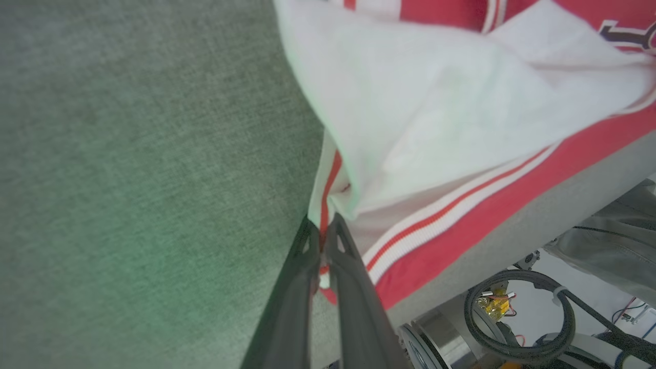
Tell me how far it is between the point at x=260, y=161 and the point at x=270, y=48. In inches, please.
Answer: 1.4 inches
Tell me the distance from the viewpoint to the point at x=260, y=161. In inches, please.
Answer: 3.5 inches
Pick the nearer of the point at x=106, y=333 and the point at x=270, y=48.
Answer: the point at x=270, y=48
